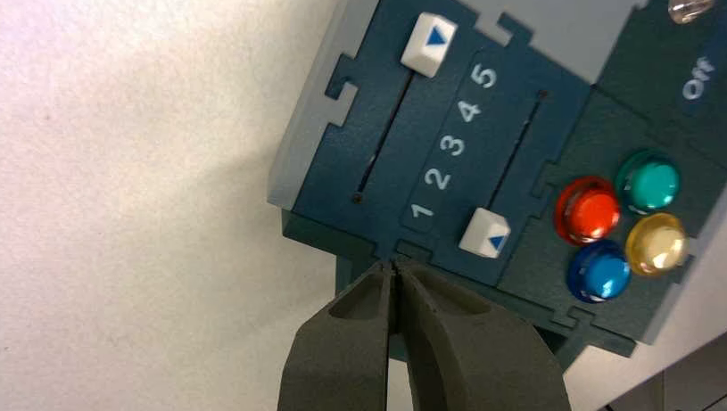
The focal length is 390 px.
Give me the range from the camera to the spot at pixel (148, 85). 209 millimeters
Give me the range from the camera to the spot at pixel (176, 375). 246 millimeters
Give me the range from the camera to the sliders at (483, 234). 165 millimeters
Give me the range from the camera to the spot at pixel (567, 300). 192 millimeters
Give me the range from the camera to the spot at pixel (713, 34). 177 millimeters
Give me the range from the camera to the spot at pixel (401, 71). 151 millimeters
